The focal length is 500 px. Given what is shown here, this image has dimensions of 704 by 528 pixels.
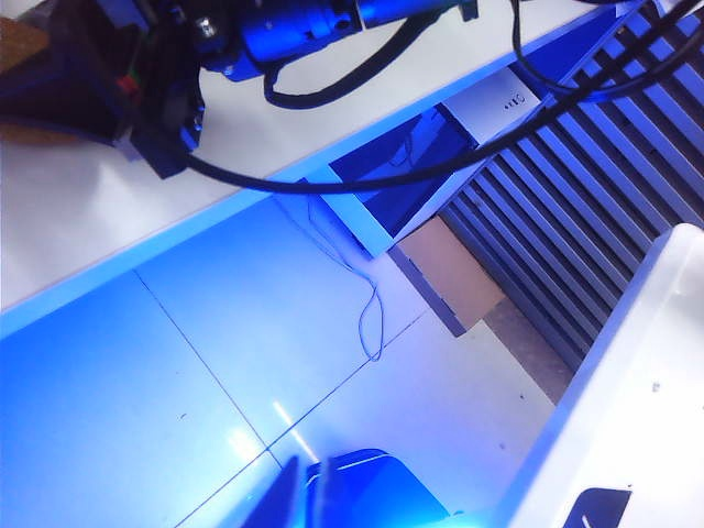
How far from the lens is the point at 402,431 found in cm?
105.0

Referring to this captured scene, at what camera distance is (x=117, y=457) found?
32.47 inches

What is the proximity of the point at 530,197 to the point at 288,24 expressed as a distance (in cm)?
102.8

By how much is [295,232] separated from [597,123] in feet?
2.18

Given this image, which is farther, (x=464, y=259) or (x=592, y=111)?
(x=464, y=259)

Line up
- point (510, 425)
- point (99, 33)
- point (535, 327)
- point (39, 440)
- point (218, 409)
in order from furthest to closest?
point (535, 327)
point (510, 425)
point (218, 409)
point (39, 440)
point (99, 33)

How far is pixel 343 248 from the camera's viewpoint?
119.6 cm

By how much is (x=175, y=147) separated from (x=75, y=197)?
0.355 ft

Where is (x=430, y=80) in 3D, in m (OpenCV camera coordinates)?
(0.052, -0.137, 0.373)

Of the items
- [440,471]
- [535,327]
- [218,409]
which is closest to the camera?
[218,409]

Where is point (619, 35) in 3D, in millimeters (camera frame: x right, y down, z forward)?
(438, -390, 850)

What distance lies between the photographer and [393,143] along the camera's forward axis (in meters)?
1.03

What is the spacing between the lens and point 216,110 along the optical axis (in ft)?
0.94

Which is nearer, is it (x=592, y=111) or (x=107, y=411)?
(x=107, y=411)

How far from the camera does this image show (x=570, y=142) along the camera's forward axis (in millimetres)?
1003

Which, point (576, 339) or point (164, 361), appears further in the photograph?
point (576, 339)

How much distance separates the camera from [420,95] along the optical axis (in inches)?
14.25

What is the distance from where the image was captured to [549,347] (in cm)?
130.9

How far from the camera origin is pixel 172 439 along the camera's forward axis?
2.851ft

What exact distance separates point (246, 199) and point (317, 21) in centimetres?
11.8

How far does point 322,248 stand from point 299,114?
0.87 meters

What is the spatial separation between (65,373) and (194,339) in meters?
0.21

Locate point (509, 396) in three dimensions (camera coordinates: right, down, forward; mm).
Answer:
(356, 315, 1201)
